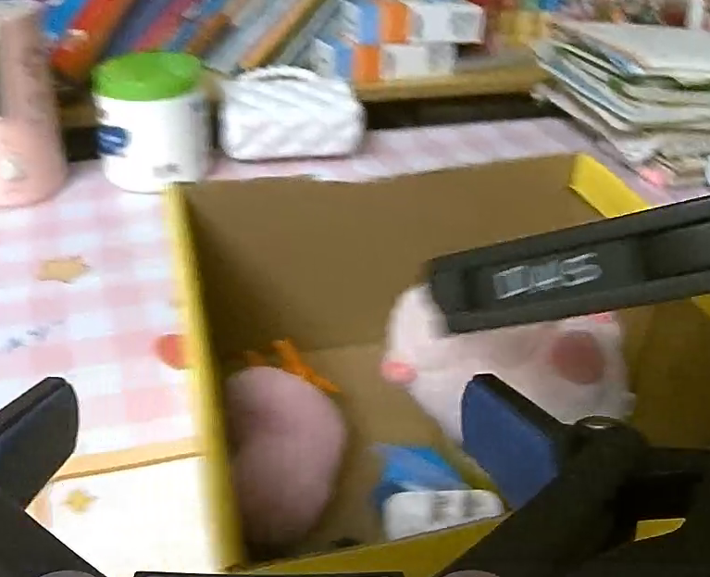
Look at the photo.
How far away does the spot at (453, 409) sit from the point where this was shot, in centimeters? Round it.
I'd estimate 29 centimeters.
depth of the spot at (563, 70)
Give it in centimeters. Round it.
Looks like 70 centimeters.
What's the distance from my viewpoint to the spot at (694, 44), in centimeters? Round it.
Maybe 66 centimeters.
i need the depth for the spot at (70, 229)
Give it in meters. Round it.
The camera is 0.51 meters from the spot at (70, 229).
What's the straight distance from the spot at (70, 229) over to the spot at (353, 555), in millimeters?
Just about 425 millimeters.
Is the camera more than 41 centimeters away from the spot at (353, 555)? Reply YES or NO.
NO
